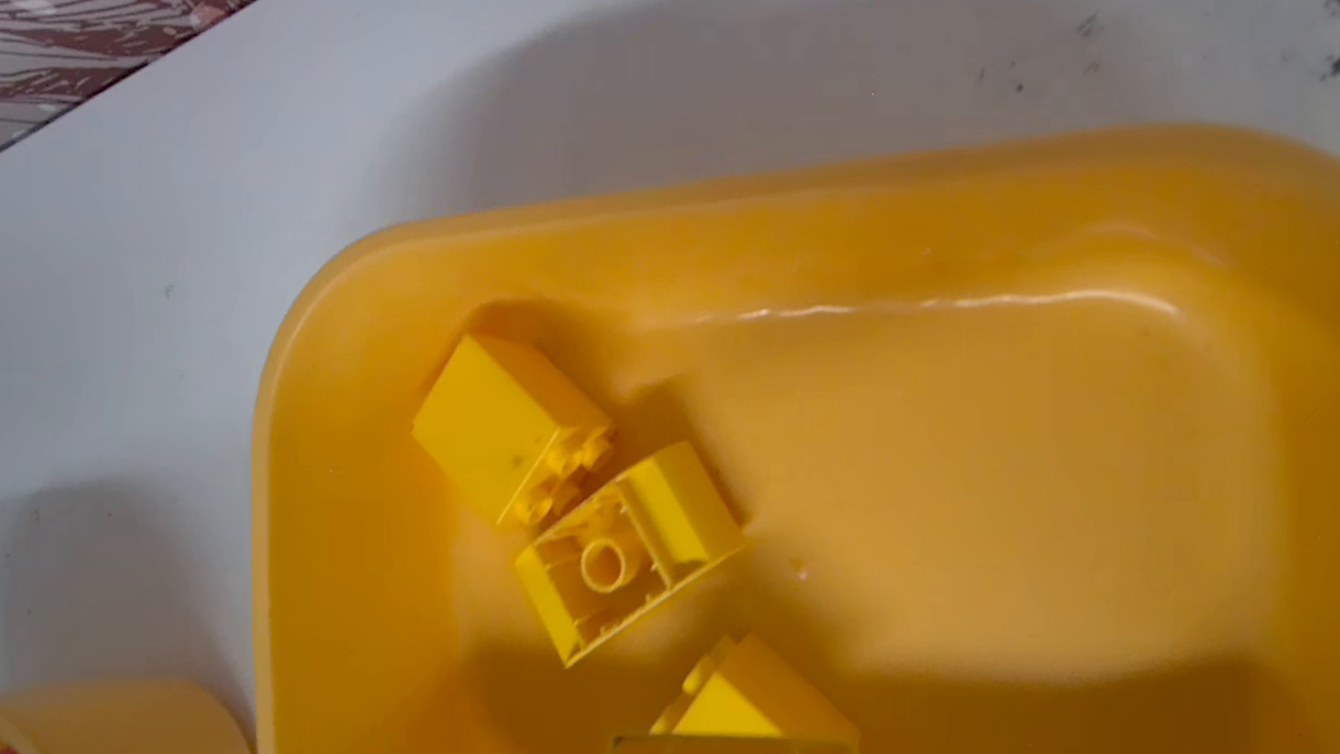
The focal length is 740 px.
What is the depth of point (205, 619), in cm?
27.7
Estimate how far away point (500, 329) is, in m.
0.211
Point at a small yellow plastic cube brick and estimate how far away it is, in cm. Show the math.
Pixel: (511, 429)
Endpoints: (444, 366), (575, 496)
Size in pixels = sqrt((575 - 444)**2 + (496 - 366)**2) = 185 px
Actual size ~ 4.8 cm
Distance = focal length * actual size / size in pixels = 740 * 4.8 / 185 = 19.2 cm
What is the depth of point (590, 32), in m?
0.225
